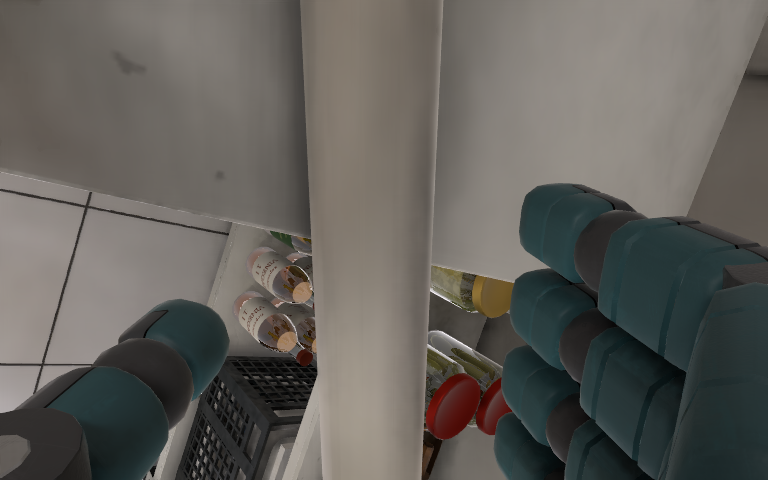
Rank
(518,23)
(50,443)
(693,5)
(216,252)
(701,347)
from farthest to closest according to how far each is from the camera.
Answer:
(216,252), (693,5), (518,23), (50,443), (701,347)

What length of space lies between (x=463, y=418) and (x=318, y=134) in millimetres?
673

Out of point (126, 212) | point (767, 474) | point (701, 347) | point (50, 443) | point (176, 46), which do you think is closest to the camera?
point (767, 474)

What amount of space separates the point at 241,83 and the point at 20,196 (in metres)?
0.964

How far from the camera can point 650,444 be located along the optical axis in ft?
0.361

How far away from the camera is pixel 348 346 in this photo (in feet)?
0.554

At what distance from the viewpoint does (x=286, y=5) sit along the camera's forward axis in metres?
0.154

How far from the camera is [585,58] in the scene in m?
0.257

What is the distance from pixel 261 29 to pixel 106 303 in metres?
1.063

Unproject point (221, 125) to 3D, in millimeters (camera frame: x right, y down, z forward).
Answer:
(-49, -34, 152)

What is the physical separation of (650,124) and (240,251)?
3.105ft

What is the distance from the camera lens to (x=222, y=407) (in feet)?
3.608

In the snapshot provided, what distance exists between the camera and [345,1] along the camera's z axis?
131 mm

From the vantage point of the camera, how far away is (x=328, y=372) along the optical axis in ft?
0.585

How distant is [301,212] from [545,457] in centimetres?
11.5

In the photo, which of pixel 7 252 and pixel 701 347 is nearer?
pixel 701 347

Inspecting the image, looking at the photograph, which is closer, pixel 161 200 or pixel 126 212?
pixel 161 200

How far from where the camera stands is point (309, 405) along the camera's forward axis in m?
0.827

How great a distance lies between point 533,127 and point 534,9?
0.053 meters

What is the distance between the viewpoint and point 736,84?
0.390 metres

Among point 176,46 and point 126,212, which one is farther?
point 126,212

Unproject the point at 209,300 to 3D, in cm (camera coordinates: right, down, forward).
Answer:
(-39.3, 13.6, 114.7)

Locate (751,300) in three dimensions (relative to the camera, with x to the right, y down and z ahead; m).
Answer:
(0.056, 0.009, 0.078)
